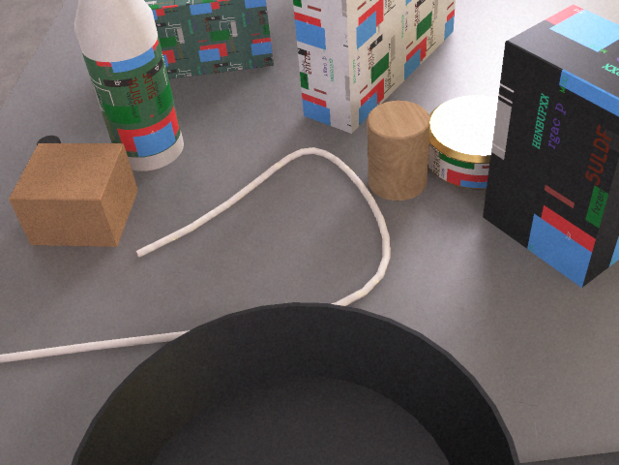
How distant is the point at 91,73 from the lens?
23.33 inches

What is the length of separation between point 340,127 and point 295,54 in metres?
0.131

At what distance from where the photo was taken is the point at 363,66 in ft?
2.088

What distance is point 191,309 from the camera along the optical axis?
21.31 inches

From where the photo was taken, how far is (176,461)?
0.455 m

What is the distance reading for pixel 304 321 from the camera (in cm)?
48.1

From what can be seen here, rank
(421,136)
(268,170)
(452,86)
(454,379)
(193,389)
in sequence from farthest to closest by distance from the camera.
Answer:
(452,86) > (268,170) > (421,136) > (193,389) > (454,379)

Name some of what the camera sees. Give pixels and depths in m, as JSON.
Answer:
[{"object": "cylinder", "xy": [397, 149], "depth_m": 0.565}]

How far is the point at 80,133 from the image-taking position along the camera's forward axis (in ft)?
2.279

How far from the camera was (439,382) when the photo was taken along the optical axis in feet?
1.475

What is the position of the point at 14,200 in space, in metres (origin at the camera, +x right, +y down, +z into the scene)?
(-0.216, -0.024, 0.562)

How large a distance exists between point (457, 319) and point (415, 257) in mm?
63

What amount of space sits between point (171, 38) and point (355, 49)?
196 millimetres

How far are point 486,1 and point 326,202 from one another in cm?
34.2

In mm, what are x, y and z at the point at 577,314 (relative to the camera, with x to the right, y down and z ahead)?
(180, 55, 515)

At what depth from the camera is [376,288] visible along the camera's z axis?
1.781ft

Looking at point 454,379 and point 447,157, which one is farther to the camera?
point 447,157

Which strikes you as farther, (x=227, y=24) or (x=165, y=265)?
(x=227, y=24)
